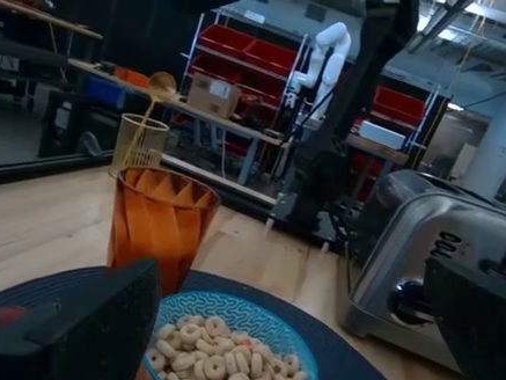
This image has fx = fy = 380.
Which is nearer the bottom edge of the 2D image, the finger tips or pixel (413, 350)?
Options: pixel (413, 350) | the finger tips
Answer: pixel (413, 350)
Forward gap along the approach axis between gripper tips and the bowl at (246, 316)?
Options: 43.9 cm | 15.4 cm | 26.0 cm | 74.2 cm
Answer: 15.4 cm
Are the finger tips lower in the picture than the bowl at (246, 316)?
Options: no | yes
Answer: no
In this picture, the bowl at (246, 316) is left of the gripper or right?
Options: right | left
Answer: left
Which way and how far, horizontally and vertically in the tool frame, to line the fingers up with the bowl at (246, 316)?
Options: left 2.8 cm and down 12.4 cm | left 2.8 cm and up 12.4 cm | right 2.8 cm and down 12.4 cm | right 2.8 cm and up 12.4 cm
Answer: left 2.8 cm and down 12.4 cm
